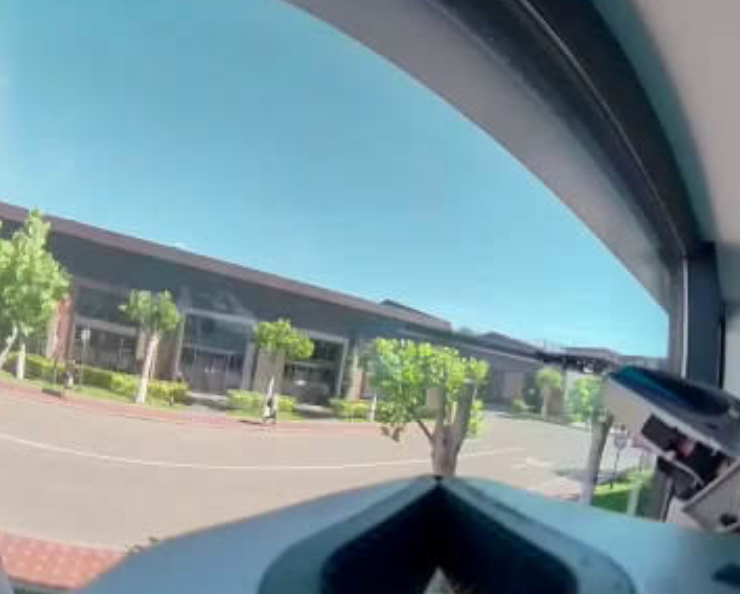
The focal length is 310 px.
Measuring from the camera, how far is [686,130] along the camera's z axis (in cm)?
45.5

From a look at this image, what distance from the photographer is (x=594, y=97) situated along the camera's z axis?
1.508ft

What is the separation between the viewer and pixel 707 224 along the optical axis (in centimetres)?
69.4

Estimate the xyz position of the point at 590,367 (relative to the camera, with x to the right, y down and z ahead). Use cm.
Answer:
(19.0, 6.0, 22.5)

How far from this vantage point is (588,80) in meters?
0.432

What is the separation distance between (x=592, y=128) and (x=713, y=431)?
2.245ft

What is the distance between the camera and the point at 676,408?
13.4 centimetres

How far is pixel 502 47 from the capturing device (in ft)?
1.538

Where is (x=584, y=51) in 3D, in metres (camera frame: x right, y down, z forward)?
(0.343, -0.442, 0.393)

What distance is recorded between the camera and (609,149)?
0.570m

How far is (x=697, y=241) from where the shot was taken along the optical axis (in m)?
0.772

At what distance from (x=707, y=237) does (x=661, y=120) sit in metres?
0.681

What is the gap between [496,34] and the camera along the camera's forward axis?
0.444 metres

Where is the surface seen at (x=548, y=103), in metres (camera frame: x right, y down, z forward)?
(0.368, -0.436, 0.562)
